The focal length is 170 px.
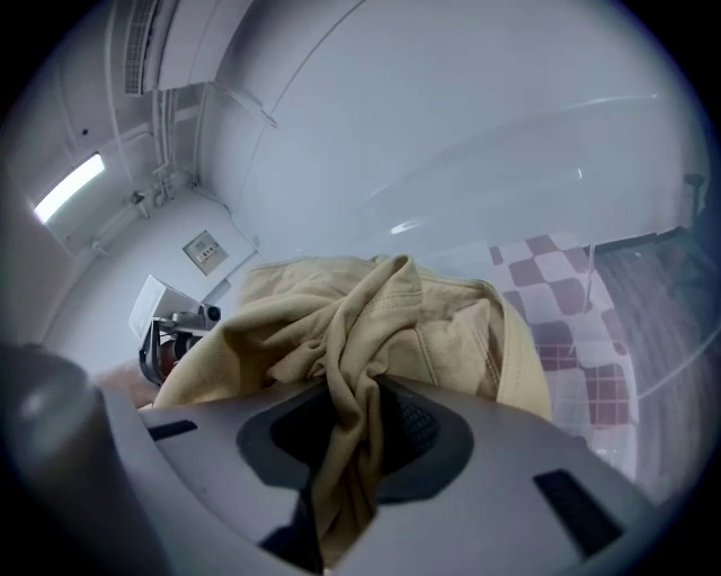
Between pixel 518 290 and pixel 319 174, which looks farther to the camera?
pixel 319 174

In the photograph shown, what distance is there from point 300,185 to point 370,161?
72.6 centimetres

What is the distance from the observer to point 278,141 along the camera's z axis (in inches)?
43.50

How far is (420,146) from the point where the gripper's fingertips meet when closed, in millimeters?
1234

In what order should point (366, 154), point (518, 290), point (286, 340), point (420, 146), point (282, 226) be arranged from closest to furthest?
point (286, 340) → point (518, 290) → point (420, 146) → point (366, 154) → point (282, 226)

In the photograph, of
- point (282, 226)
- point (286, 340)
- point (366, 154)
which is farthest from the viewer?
point (282, 226)

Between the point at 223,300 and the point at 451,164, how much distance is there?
9.775 feet

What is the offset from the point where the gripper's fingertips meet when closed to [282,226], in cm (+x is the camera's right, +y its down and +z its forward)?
(-93.5, -84.6, 178.4)

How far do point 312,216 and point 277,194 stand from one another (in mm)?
485

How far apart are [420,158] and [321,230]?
1.144 metres

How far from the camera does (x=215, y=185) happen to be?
1.804 meters

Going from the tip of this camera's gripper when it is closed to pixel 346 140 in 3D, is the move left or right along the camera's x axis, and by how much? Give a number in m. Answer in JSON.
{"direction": "left", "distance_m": 0.086}

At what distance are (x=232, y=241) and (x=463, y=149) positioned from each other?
2948 millimetres

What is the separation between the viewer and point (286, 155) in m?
1.195

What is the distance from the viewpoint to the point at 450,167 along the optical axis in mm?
800

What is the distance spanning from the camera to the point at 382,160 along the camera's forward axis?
38.33 inches

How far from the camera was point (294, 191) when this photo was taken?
4.778ft

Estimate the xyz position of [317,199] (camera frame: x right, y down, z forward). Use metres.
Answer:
(-0.392, -0.849, 1.430)

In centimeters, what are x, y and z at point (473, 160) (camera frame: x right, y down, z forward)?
(61.9, -71.7, 68.4)

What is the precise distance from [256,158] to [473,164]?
1.896 m

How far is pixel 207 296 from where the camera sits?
1939 millimetres

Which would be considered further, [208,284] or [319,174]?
[208,284]

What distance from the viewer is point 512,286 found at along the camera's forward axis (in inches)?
11.42

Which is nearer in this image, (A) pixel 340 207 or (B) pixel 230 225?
(A) pixel 340 207

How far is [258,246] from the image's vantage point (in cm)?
239.6

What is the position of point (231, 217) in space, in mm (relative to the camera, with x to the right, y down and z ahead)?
(-2018, -1170, 2183)
